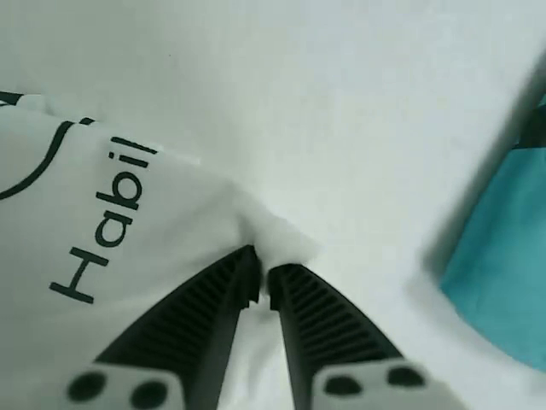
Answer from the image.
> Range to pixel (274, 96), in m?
Pixel (274, 96) sits about 0.177 meters away.
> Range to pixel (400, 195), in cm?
Depth: 18.6 centimeters.
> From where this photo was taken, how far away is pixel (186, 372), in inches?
It's roughly 2.9 inches from the lens.
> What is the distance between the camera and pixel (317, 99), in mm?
Looks like 177 millimeters.
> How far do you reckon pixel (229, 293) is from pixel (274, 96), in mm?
approx 105 millimeters
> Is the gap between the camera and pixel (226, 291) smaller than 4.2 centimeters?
nope
